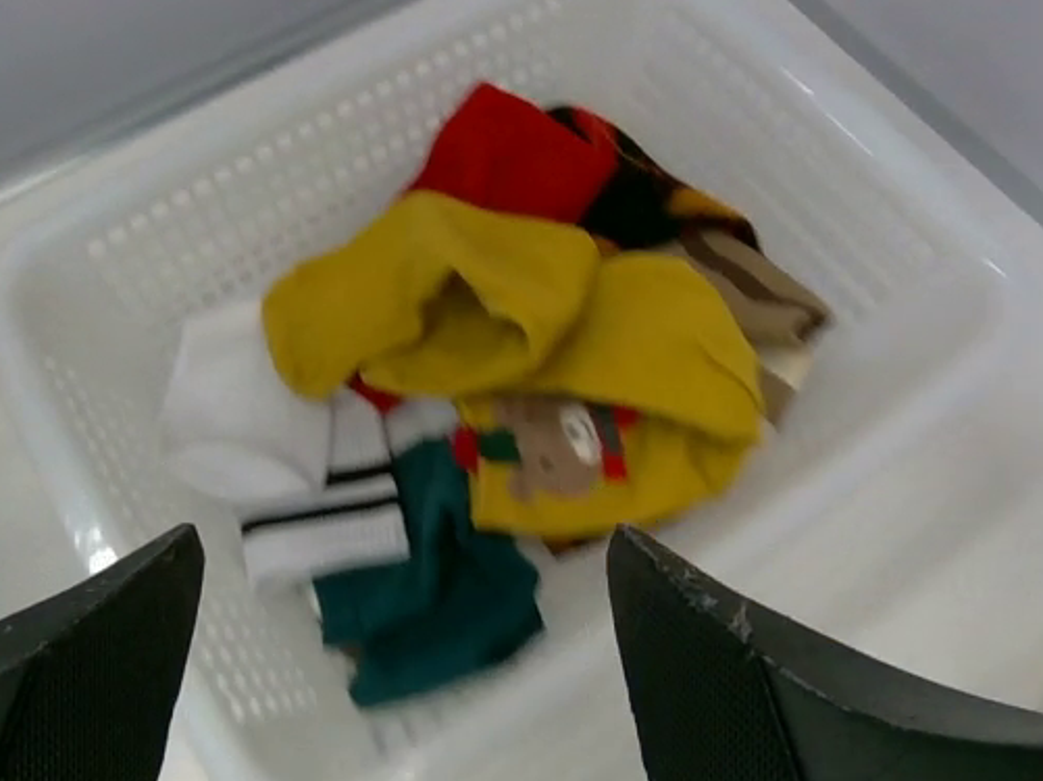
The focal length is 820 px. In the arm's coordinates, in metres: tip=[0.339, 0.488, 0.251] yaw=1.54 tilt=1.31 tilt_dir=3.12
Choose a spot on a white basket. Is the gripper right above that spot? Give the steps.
White basket: at (592, 17)
Going straight down, the gripper lands at: (415, 676)
Error right in the image ≈ 0.085 m
Error up in the image ≈ 0.301 m
Image right, in the arm's axes = (cos(yaw), sin(yaw)) = (cos(1.54), sin(1.54)) = (0.031, 1.000)
Image up, in the arm's axes = (-sin(yaw), cos(yaw)) = (-1.000, 0.031)
Move = error right · image right + error up · image up = 0.085 · (0.031, 1.000) + 0.301 · (-1.000, 0.031) = (-0.298, 0.094) m
Goal = tip + move = (0.339, 0.488) + (-0.298, 0.094) = (0.041, 0.582) m
Distance to move = √((-0.298)² + 0.094²) = 0.312 m
Lined up (within 0.02 m)? 0.312 ≥ 0.02, so no
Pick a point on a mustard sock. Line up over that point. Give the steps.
Mustard sock: at (452, 296)
Going straight down, the gripper lands at: (415, 676)
Error right in the image ≈ 0.015 m
Error up in the image ≈ 0.145 m
Image right, in the arm's axes = (cos(yaw), sin(yaw)) = (cos(1.54), sin(1.54)) = (0.031, 1.000)
Image up, in the arm's axes = (-sin(yaw), cos(yaw)) = (-1.000, 0.031)
Move = error right · image right + error up · image up = 0.015 · (0.031, 1.000) + 0.145 · (-1.000, 0.031) = (-0.145, 0.019) m
Goal = tip + move = (0.339, 0.488) + (-0.145, 0.019) = (0.194, 0.507) m
Distance to move = √((-0.145)² + 0.019²) = 0.146 m
Lined up already (within 0.02 m)? 0.146 ≥ 0.02, so no
